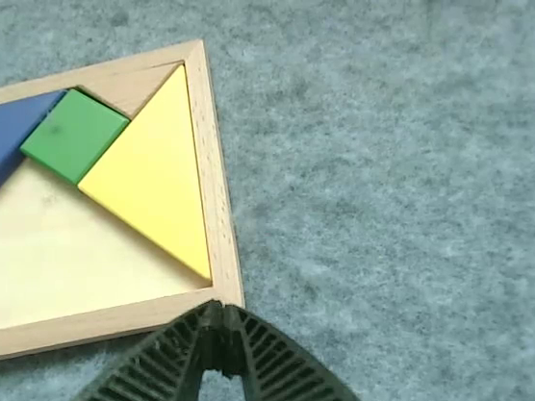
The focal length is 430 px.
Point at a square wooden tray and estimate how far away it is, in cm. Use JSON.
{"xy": [222, 213], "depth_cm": 15.9}
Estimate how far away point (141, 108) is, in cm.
18.0
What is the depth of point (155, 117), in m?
0.177
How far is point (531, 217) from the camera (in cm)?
15.1
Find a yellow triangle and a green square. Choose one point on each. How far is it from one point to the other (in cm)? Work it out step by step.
Yellow triangle: at (159, 177), depth ≈ 16.7 cm
Green square: at (75, 135), depth ≈ 17.9 cm
Gap across the image ≈ 4.1 cm
Depth gap = 17.9 − 16.7 = 1.2 cm
Total distance = √(gap across the image² + depth gap²) = √(4.1² + 1.2²) = 4.3 cm
